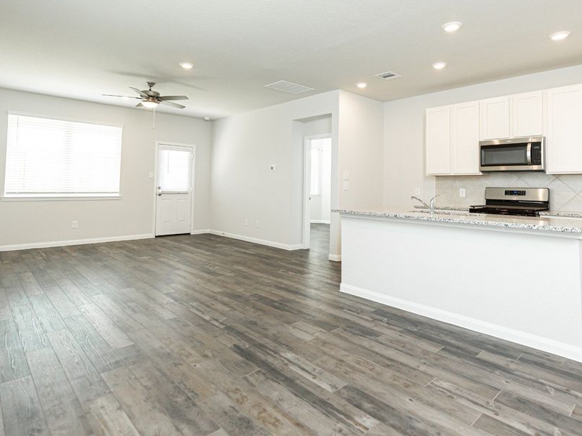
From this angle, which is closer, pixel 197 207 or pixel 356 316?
pixel 356 316

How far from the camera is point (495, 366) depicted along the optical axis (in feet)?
7.05

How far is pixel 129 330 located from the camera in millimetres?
2745

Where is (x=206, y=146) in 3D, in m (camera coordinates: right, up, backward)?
(-2.03, 1.73, -8.44)

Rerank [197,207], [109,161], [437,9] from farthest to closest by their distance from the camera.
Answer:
[197,207] → [109,161] → [437,9]

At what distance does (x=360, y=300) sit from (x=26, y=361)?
267 centimetres

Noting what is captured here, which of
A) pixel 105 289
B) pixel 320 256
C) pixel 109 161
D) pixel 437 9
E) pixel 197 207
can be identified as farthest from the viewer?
pixel 197 207

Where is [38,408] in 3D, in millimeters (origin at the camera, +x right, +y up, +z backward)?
(-1241, -943, -1762)

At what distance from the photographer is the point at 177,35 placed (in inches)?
144

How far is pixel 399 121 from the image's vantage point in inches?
233

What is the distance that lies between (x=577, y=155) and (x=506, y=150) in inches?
28.6

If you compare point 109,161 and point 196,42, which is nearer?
point 196,42

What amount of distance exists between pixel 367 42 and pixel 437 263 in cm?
244

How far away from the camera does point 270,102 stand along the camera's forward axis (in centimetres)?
646

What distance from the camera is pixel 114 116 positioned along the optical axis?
7092mm

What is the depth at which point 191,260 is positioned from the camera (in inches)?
212

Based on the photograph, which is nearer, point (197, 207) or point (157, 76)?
point (157, 76)

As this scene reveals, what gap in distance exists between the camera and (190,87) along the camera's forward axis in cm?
563

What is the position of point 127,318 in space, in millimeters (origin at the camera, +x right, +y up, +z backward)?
(-1374, -851, -2986)

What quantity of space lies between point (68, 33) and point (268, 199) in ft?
13.2

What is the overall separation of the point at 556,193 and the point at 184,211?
7.03m

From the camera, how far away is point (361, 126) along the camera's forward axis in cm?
582

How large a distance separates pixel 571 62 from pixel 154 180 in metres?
7.37
